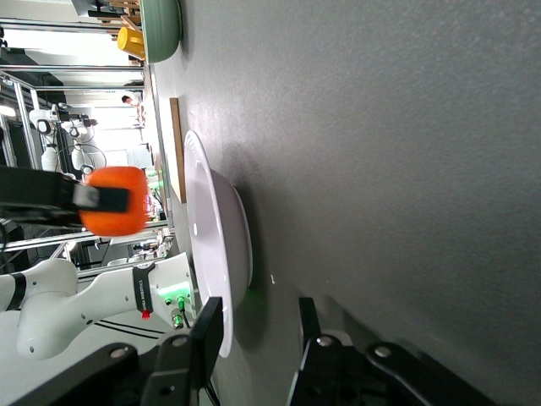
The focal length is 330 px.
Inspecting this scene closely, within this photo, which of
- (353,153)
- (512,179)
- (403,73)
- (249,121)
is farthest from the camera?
(249,121)

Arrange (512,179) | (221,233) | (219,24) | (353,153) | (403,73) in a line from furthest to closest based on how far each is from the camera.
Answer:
1. (219,24)
2. (221,233)
3. (353,153)
4. (403,73)
5. (512,179)

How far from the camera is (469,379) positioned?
9.0cm

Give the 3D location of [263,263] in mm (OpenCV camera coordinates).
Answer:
(-8, 47, 258)

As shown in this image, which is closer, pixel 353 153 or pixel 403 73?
pixel 403 73

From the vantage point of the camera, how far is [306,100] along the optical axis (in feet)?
0.514

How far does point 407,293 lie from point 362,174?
4.5 cm

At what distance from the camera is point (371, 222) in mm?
122

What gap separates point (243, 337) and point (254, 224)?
0.532ft

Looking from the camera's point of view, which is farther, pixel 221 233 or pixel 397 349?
pixel 221 233

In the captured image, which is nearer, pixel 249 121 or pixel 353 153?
pixel 353 153

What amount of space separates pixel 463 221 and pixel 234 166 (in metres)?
0.241

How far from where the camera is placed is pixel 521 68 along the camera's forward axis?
6.7cm

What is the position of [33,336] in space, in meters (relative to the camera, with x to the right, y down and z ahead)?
(-0.491, 0.270, 0.664)

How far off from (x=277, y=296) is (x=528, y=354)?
17.3 centimetres

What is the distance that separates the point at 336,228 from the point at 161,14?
483 mm

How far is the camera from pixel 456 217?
0.087m

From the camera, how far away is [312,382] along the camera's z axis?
0.088 meters

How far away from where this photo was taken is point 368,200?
0.122m

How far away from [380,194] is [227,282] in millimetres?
140

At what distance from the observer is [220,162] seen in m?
0.368

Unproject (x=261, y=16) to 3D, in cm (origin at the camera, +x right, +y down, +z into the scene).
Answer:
(-0.7, -11.3, 19.6)

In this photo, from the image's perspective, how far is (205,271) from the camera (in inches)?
15.29
